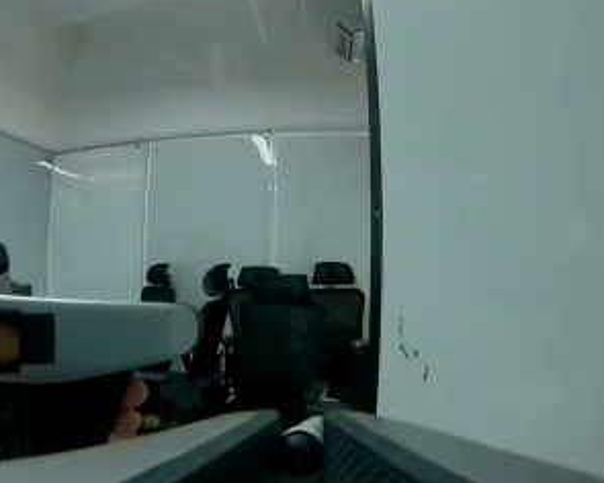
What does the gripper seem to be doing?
Holding a white and dark object near a whiteboard-like panel
Could you work out the distance between point x=31, y=285 and the marker at x=295, y=447, in feet? Roughly is fine. Just the number.
11
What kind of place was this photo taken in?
An office or meeting room
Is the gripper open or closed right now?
It looks nearly closed, with a white and dark object at the narrow gap between its jaws.
